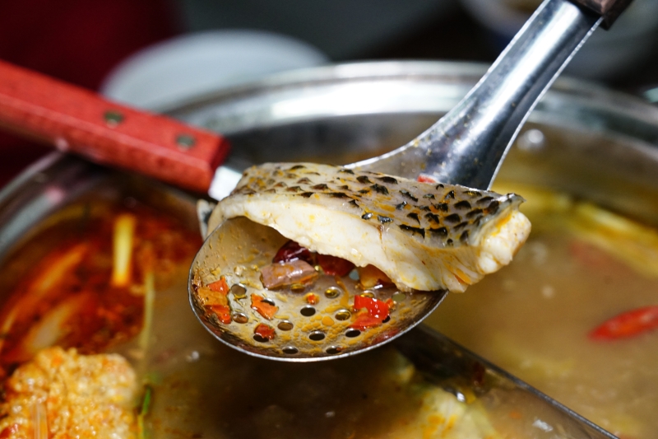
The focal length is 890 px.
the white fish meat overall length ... 0.082 m
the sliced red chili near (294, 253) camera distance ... 0.262 m
